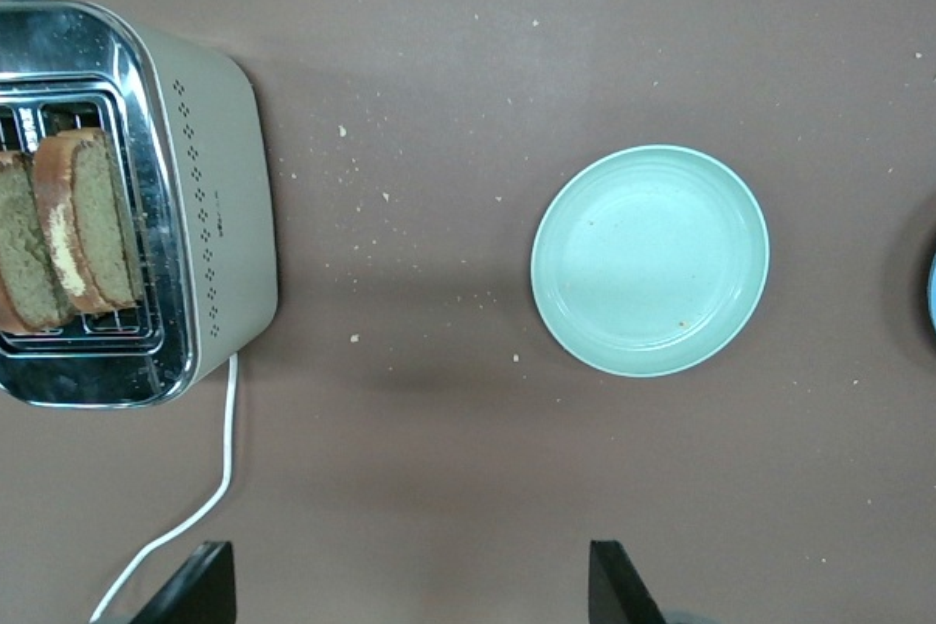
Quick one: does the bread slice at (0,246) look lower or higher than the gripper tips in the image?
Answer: Higher
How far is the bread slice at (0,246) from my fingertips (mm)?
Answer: About 308 millimetres
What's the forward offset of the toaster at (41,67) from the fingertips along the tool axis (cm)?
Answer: About 18.9 centimetres
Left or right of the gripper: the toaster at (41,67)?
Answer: Left
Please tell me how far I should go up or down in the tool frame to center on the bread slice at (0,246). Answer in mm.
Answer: 92 millimetres up
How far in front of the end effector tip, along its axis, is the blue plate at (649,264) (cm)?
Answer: About 36.9 centimetres
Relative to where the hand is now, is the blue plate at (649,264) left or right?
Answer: Right
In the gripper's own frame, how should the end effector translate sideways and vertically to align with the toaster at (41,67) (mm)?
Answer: 222 millimetres left, 193 millimetres up
